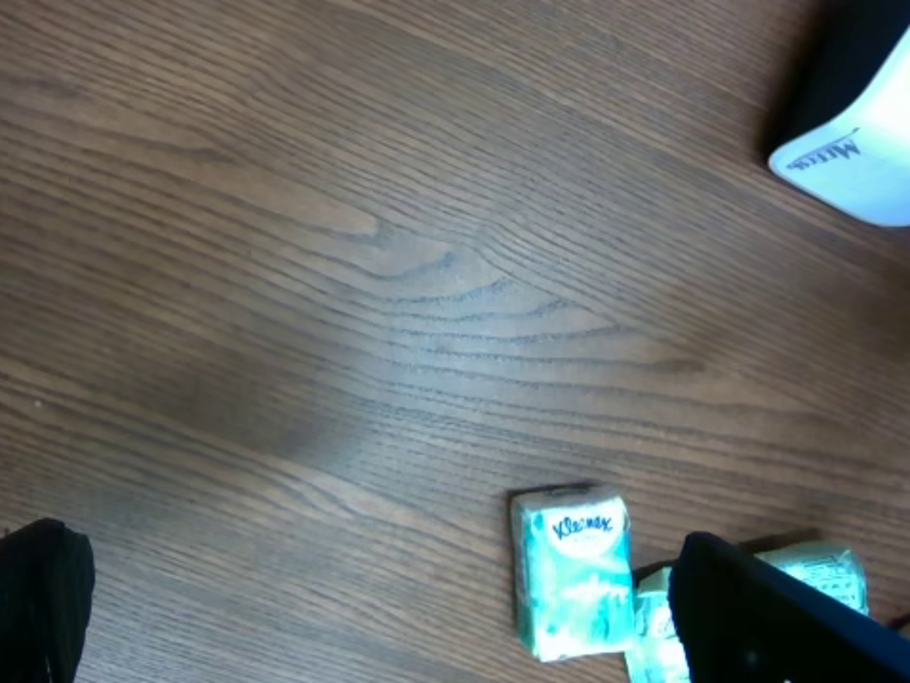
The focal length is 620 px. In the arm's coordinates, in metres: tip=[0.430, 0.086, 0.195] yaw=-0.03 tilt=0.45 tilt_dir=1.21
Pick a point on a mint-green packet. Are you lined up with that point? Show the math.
Mint-green packet: at (570, 520)
Where the gripper would land: (308, 399)
Error right in the image ≈ 0.120 m
Error up in the image ≈ -0.054 m
Image right, in the arm's axes = (cos(yaw), sin(yaw)) = (cos(-0.03), sin(-0.03)) = (1.000, -0.030)
Image up, in the arm's axes = (-sin(yaw), cos(yaw)) = (0.030, 1.000)
Move = error right * image right + error up * image up = 0.120 * (1.000, -0.030) + (-0.054) * (0.030, 1.000) = (0.118, -0.058) m
Goal = tip + move = (0.430, 0.086) + (0.118, -0.058) = (0.548, 0.028) m
Distance to move = sqrt(0.118^2 + (-0.058)^2) = 0.131 m
Lined up (within 0.02 m)? 0.131 >= 0.02, so no
